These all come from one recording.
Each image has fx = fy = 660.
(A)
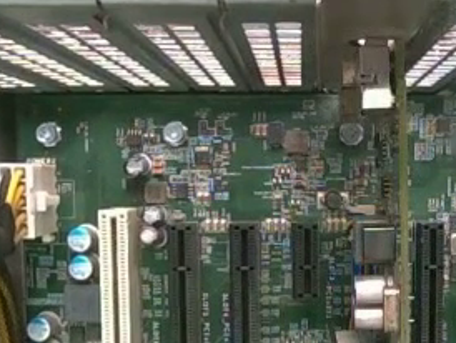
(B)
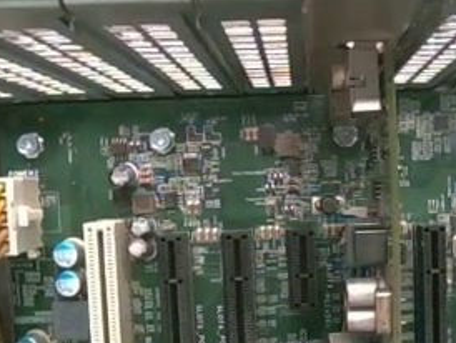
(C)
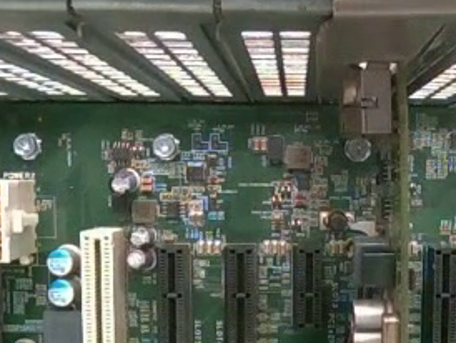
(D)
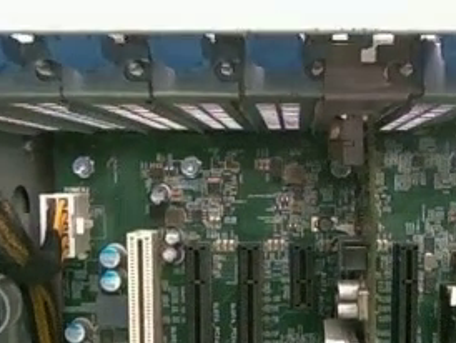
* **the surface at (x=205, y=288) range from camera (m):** 0.259
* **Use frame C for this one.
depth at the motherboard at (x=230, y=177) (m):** 0.204
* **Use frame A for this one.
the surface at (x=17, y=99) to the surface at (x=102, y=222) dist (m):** 0.052
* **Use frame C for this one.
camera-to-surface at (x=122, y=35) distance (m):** 0.114
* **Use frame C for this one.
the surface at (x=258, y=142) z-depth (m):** 0.204
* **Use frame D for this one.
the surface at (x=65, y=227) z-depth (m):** 0.242
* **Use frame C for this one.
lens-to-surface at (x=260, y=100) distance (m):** 0.197
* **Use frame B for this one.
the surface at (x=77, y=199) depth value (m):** 0.219
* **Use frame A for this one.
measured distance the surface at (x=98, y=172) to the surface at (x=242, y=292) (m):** 0.062
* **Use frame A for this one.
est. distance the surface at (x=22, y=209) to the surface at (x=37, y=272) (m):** 0.034
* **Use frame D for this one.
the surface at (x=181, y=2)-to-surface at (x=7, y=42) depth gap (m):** 0.036
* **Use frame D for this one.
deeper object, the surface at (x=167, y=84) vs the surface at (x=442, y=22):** surface at (x=167, y=84)
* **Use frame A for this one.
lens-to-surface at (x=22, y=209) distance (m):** 0.204
